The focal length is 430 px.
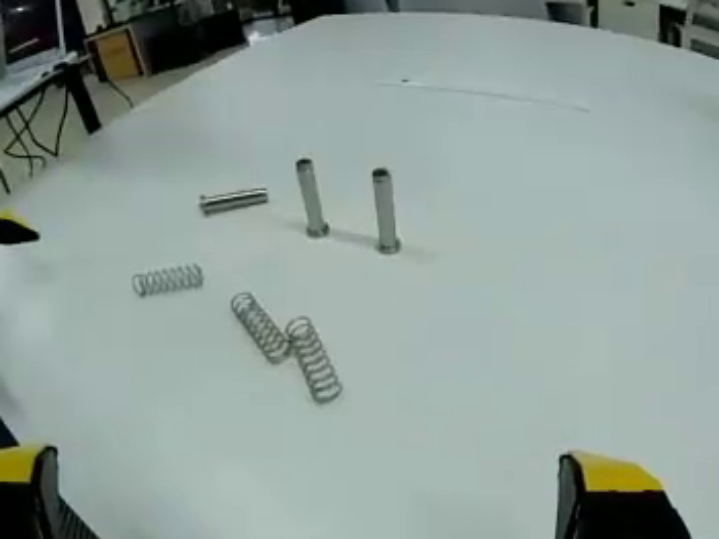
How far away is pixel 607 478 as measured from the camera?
8.2 cm

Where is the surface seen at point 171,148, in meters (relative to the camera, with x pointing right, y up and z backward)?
(-0.235, 0.155, -0.498)

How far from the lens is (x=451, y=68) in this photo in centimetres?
60.1

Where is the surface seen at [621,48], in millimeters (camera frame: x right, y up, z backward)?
(569, 453, -706)

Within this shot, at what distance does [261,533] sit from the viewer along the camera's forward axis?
0.163 meters

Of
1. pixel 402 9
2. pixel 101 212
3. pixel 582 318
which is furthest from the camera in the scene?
pixel 402 9

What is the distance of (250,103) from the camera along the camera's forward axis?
582 mm

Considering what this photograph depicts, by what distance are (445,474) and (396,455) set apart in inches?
0.98

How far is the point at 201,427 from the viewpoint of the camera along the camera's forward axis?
20.7cm

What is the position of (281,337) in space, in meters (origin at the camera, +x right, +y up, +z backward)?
(-0.044, -0.039, -0.245)

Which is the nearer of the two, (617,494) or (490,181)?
(617,494)

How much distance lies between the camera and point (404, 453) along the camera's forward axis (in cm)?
19.0

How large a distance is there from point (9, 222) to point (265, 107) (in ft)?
1.214

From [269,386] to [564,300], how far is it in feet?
0.596

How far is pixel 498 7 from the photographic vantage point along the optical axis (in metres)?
1.075

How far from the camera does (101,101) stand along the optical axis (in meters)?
3.631

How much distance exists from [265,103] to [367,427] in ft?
1.649

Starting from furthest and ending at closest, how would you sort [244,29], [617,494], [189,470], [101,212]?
[244,29] → [101,212] → [189,470] → [617,494]

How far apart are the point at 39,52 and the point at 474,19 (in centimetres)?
95.1

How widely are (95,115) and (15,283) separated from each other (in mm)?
586

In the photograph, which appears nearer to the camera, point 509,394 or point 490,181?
point 509,394

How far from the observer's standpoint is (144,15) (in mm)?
3717
